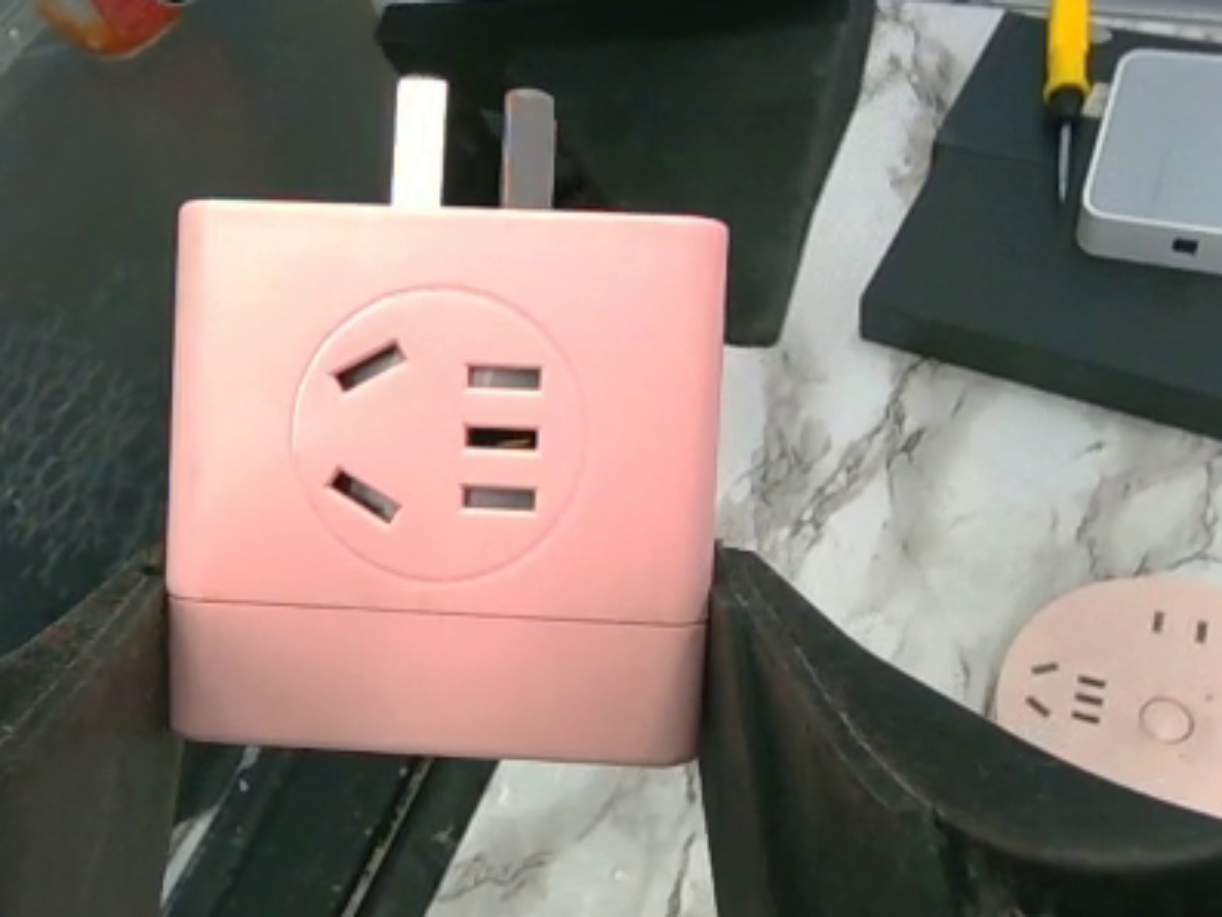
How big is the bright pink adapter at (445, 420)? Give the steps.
Real span ≈ 5.7 cm
Edge pixels: (431, 751), (454, 210)
Span in pixels = √((454 - 431)² + (751 - 210)²) = 541 px
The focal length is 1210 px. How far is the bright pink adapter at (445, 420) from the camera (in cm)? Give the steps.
Distance from the camera = focal length · real span / span in pixels = 1210 · 5.7 / 541 = 12.7 cm
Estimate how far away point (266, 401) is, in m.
0.127
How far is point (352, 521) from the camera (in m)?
0.127
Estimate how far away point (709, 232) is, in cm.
12.7
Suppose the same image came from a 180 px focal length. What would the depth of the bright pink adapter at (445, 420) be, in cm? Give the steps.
Distance from the camera = focal length · real span / span in pixels = 180 · 5.7 / 541 = 1.9 cm
